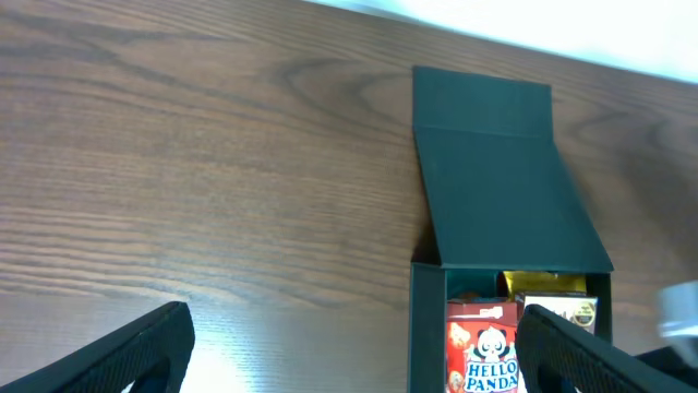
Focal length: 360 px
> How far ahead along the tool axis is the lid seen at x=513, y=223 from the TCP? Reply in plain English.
The approach-axis offset between the TCP and the lid seen at x=513, y=223 is 0.259 m.
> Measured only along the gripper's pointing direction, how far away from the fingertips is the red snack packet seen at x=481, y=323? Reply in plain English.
Projected onto the approach axis, the distance from the fingertips to the red snack packet seen at x=481, y=323 comes to 0.172 m.
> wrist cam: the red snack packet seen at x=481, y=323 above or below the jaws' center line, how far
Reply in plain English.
For the arm to point straight at the red snack packet seen at x=481, y=323, its up/down shift in the gripper's own frame is 0.178 m down.
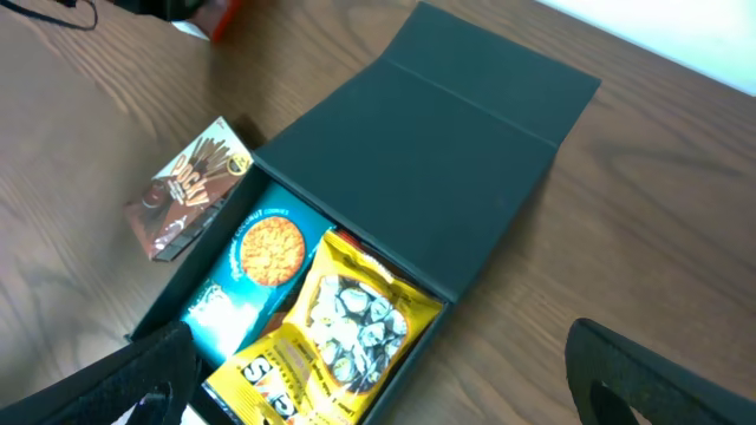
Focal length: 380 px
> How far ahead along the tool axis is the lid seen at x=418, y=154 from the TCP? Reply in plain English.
The approach-axis offset between the TCP and the lid seen at x=418, y=154 is 0.249 m.
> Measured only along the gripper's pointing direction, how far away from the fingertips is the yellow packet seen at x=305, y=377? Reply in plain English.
Projected onto the approach axis, the distance from the fingertips to the yellow packet seen at x=305, y=377 comes to 0.142 m.
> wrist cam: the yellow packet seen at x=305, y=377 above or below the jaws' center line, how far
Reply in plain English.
For the arm to point straight at the yellow packet seen at x=305, y=377, its up/down shift in the gripper's own frame is 0.168 m down.
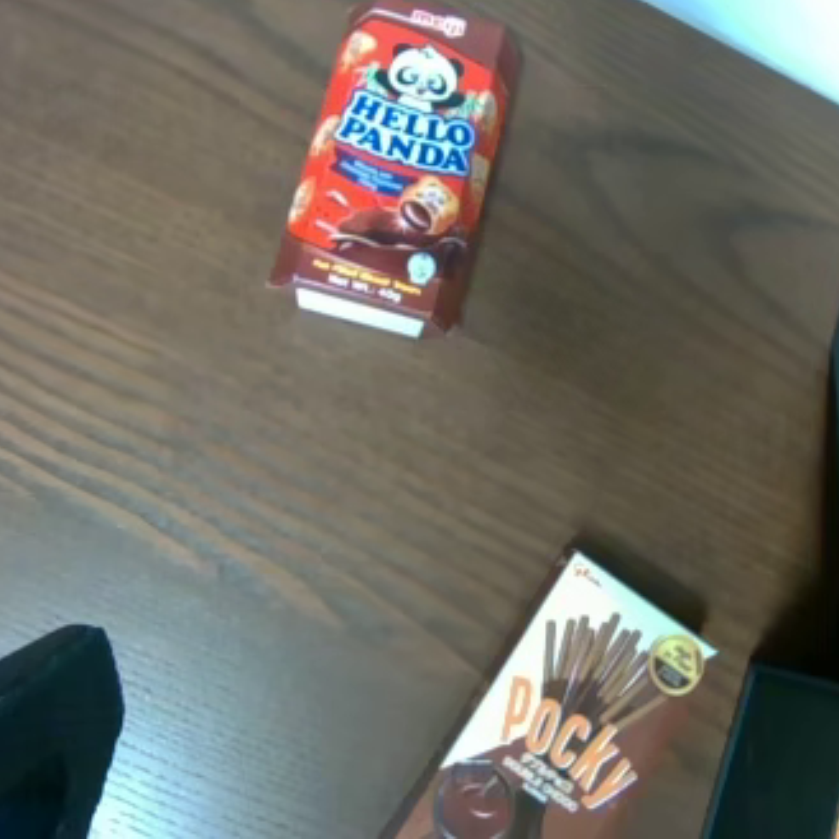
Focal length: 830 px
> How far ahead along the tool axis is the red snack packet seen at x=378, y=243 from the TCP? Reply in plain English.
The approach-axis offset between the TCP and the red snack packet seen at x=378, y=243 is 0.262 m.
